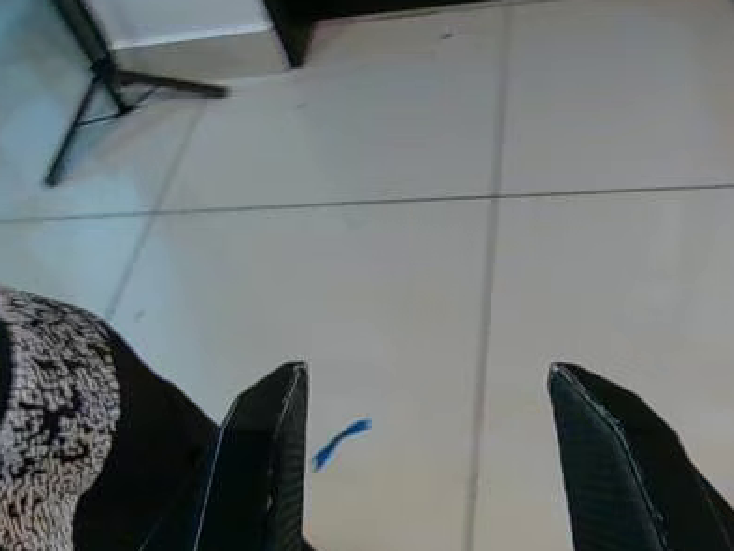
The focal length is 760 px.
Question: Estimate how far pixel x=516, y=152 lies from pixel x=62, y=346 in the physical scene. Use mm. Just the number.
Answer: 859

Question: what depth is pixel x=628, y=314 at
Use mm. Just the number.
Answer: 863

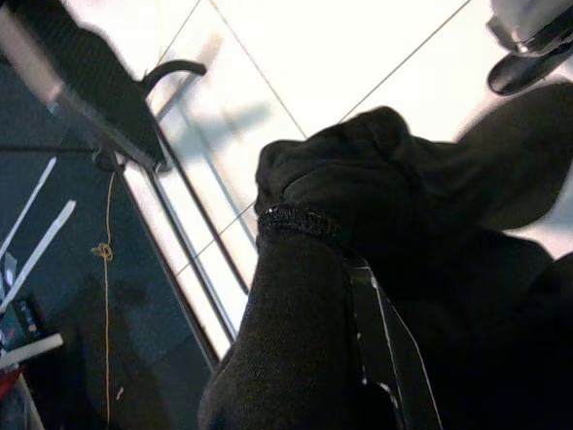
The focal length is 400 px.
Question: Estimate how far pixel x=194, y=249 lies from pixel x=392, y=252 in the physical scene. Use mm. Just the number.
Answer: 1064

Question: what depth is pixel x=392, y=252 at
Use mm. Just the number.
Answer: 130

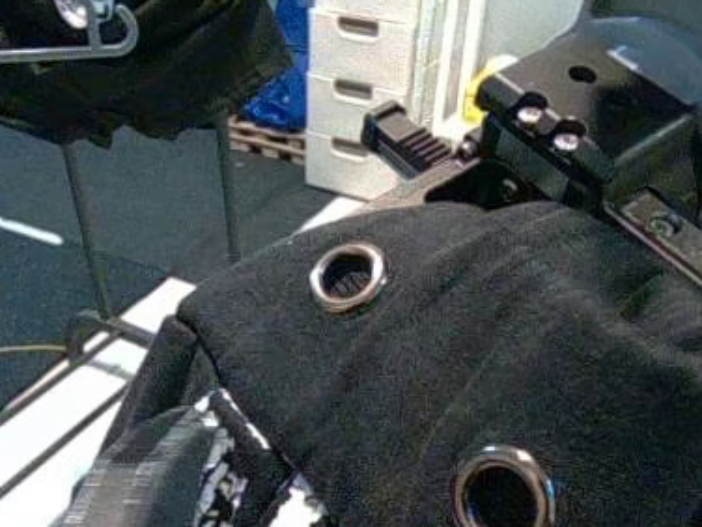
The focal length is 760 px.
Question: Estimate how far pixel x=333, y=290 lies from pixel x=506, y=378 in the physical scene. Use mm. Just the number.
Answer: 38

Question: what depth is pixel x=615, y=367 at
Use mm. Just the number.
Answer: 85

